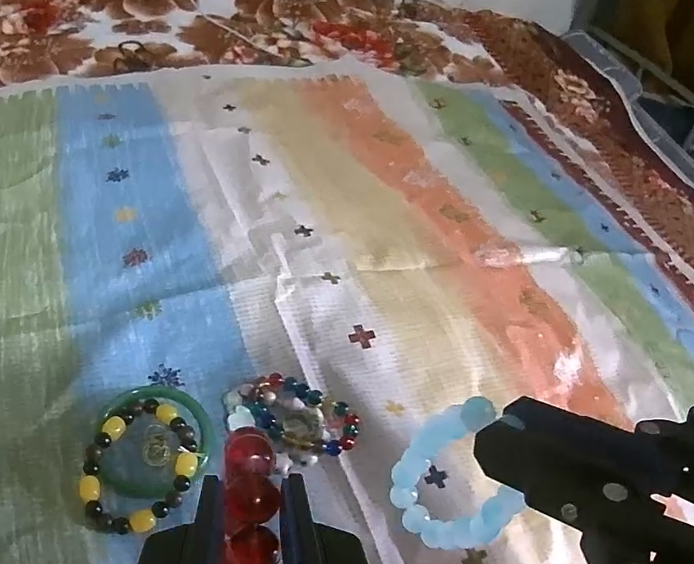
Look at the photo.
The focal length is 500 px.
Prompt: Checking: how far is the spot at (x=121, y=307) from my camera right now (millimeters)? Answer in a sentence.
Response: Relative to the camera, the spot at (x=121, y=307) sits at a depth of 326 mm.

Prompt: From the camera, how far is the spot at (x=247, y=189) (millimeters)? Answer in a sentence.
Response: Measured from the camera, the spot at (x=247, y=189) is 452 mm away.

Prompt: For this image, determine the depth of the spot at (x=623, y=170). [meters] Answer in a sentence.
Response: Relative to the camera, the spot at (x=623, y=170) sits at a depth of 0.859 m.

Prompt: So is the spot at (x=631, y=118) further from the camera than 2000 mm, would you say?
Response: No

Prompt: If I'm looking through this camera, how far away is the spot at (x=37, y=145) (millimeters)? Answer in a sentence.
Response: The spot at (x=37, y=145) is at a depth of 433 mm.

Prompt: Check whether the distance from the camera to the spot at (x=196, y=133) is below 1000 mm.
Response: Yes

